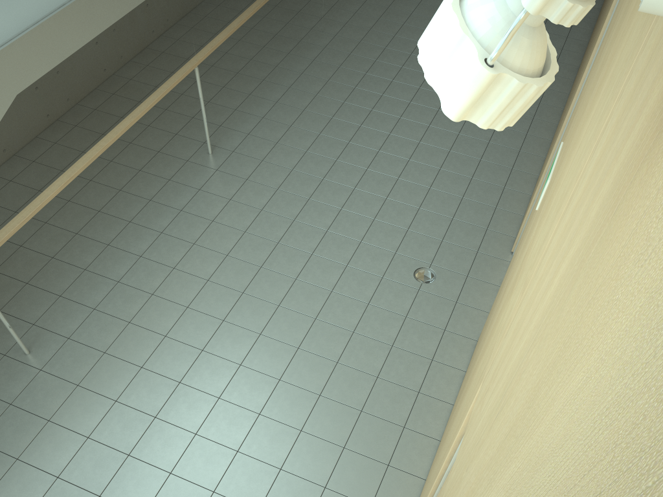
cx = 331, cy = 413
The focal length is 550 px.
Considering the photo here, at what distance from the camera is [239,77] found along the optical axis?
6.12 m

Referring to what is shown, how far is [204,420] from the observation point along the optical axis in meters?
3.83

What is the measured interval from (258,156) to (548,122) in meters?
3.12

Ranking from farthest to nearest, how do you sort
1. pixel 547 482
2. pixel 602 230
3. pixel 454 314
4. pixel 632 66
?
1. pixel 454 314
2. pixel 632 66
3. pixel 602 230
4. pixel 547 482

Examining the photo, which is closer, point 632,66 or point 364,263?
point 632,66

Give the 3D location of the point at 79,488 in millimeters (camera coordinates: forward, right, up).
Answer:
(3541, -1619, -484)

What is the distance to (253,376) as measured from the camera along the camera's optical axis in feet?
13.2

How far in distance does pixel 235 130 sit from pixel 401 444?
388cm

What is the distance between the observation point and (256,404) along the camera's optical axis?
392cm

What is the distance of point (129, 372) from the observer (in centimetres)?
402

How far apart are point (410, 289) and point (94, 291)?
256cm

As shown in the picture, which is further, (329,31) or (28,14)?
(329,31)

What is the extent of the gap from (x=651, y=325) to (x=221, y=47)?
24.9 ft

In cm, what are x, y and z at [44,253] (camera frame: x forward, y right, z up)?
(461, -241, 134)

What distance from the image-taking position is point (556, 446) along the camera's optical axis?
395 millimetres

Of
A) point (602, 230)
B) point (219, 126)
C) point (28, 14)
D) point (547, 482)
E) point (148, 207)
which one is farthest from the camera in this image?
point (219, 126)

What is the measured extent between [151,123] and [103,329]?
2.71 m

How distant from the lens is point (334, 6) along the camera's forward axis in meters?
7.06

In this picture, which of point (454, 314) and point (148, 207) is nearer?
point (454, 314)

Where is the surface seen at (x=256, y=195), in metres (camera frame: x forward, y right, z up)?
(5.09, -0.70, 2.02)

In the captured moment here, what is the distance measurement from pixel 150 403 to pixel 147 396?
7 centimetres

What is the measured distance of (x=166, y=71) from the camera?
6124 millimetres

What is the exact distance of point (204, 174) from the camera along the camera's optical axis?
5219 millimetres
